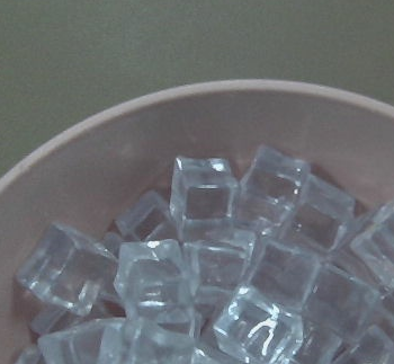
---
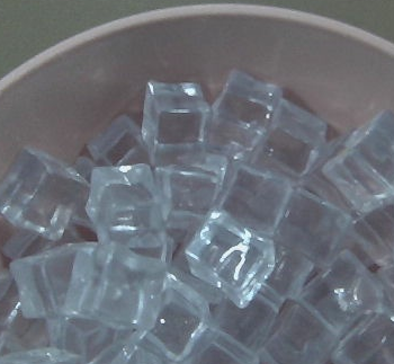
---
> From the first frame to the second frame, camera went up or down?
Down
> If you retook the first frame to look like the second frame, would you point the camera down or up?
Down
